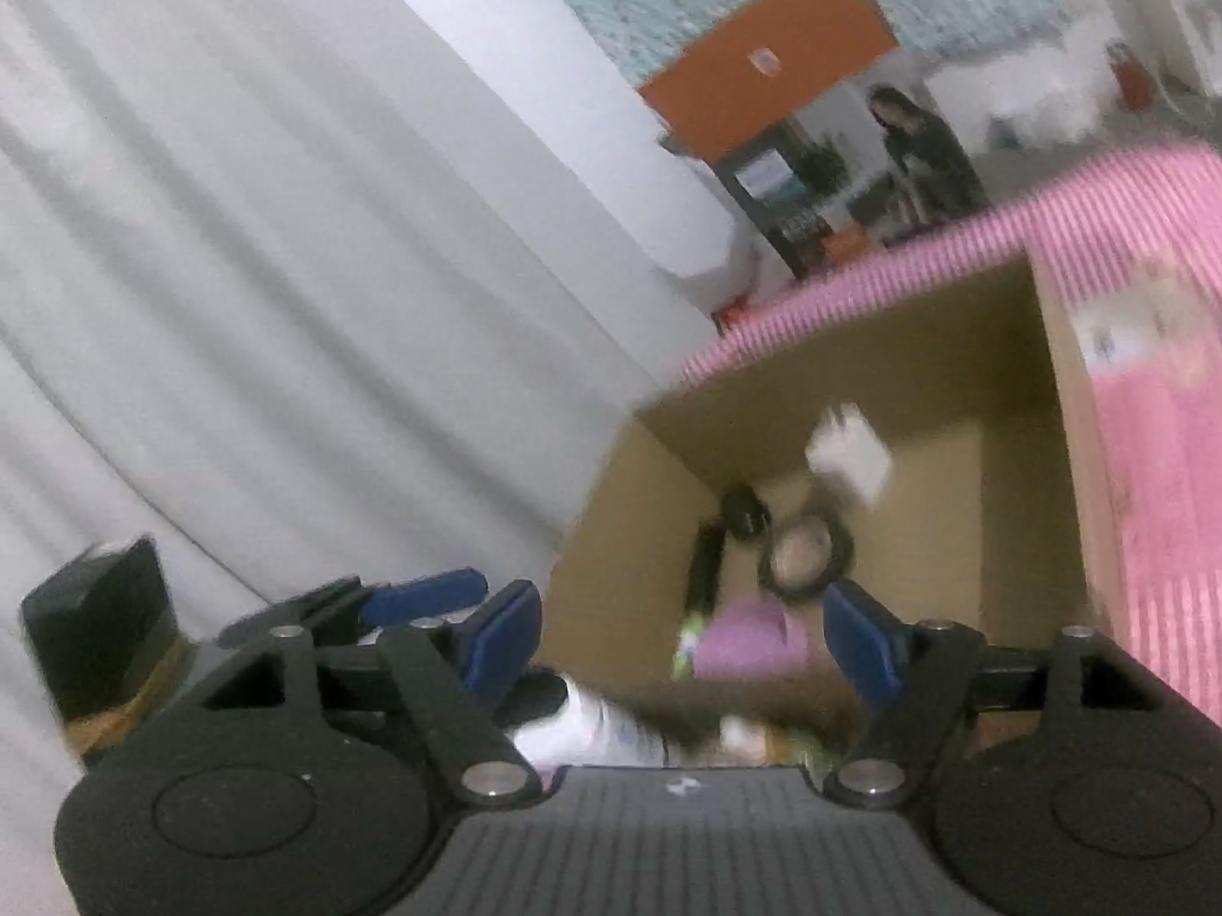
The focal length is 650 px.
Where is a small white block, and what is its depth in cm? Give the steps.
Position in the image: (847, 458)
Edge pixels: (830, 488), (873, 427)
Apparent size = sqrt((873 - 830)^2 + (488 - 427)^2) = 75 px
Actual size ≈ 4.7 cm
Distance from the camera = focal length * actual size / apparent size = 650 * 4.7 / 75 = 40.7 cm
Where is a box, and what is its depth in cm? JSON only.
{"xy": [1015, 386], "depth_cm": 34.9}
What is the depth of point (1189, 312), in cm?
29.9
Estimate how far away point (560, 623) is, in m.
0.367
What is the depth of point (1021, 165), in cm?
136.5
